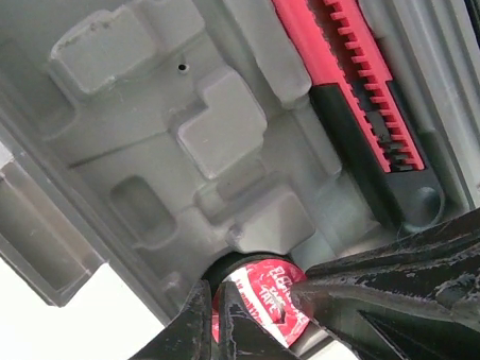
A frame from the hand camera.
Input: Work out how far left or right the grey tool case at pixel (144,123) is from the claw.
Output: Just about 2.2 cm left.
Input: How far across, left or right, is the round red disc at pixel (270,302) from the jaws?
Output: About 2.0 cm right, I think.
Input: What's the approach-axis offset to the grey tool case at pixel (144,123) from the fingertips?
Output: That'd be 3.1 cm.
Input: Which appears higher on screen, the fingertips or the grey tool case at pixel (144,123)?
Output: The grey tool case at pixel (144,123) is higher in the picture.
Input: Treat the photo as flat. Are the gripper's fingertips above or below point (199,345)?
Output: In the photo, the gripper's fingertips are above point (199,345).
